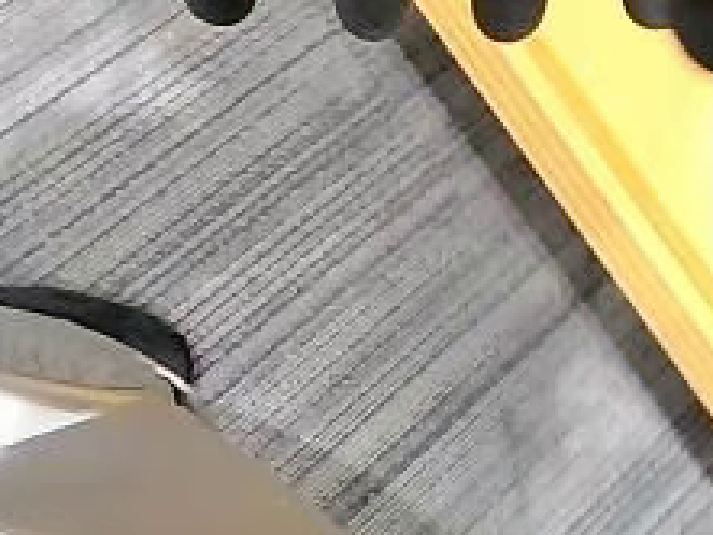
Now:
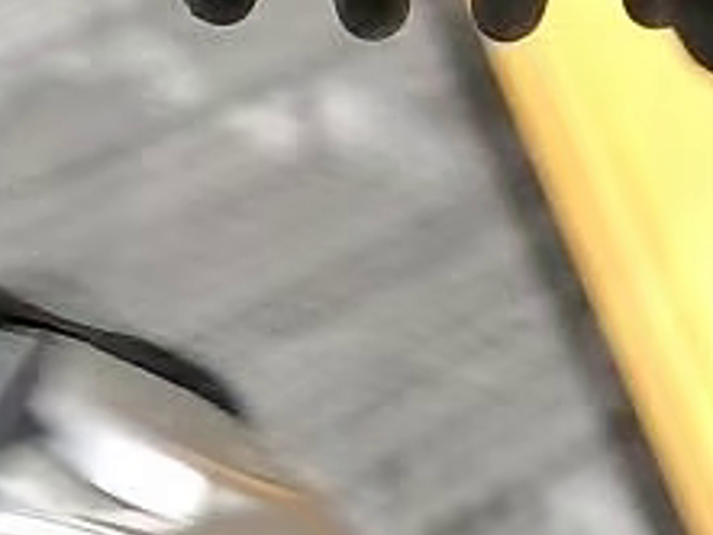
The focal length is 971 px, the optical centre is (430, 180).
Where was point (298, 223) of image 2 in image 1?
[198, 147]
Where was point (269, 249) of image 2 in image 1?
[173, 179]
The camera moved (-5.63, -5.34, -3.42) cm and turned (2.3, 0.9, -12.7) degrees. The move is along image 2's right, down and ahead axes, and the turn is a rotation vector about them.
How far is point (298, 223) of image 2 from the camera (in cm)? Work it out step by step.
Same point in image 1: (198, 147)
Lens distortion: small
With the camera's turn undone = (198, 147) rotated by (-2.3, -0.9, 12.7) degrees = (191, 134)
Parallax in x = 191 - 298 = -107 px
Pixels from centre = 191 - 430 = -239 px
Depth = (focal length * move right - pixels from centre * move ahead) / parallax = (971 * (-5.63) - (-239) * (-3.42)) / (-107) = (-5466.73 - 817.38) / (-107) = -6284.11 / (-107) = 58.7 cm
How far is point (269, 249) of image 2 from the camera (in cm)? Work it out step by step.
Same point in image 1: (173, 179)
Lens distortion: small
With the camera's turn undone = (173, 179) rotated by (-2.3, -0.9, 12.7) degrees = (159, 159)
Parallax in x = 159 - 269 = -110 px
Pixels from centre = 159 - 430 = -271 px
Depth = (focal length * move right - pixels from centre * move ahead) / parallax = (971 * (-5.63) - (-271) * (-3.42)) / (-110) = (-5466.73 - 926.82) / (-110) = -6393.55 / (-110) = 58.1 cm
